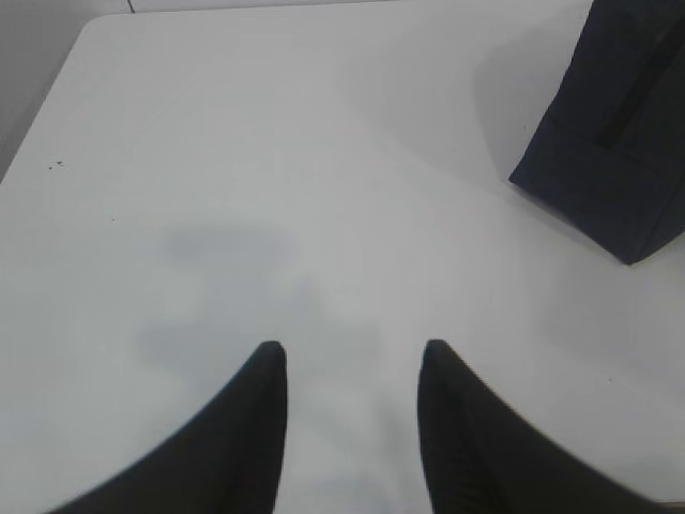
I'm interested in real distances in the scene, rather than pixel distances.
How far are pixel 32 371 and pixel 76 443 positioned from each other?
0.227ft

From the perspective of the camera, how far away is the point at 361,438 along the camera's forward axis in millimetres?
339

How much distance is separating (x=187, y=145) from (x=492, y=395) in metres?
0.470

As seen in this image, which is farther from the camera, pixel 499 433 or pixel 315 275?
pixel 315 275

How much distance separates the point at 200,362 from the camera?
37.4 cm

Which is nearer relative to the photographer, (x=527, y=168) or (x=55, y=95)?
(x=527, y=168)

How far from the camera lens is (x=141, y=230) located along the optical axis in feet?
1.470

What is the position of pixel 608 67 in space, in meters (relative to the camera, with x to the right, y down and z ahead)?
(0.168, -0.108, 0.337)

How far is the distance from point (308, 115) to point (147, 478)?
48.7cm

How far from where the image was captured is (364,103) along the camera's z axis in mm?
538

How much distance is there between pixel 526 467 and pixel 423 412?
0.137 ft

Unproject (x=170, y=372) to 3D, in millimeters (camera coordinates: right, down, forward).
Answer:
(-120, 93, 370)

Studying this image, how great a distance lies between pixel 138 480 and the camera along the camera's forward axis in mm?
68

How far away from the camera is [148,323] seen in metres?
0.394

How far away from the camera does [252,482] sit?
82 mm

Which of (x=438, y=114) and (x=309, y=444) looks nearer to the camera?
(x=309, y=444)

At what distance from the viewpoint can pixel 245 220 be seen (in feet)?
1.479

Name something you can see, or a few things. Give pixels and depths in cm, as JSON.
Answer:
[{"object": "lunch bag", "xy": [610, 150], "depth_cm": 36.6}]
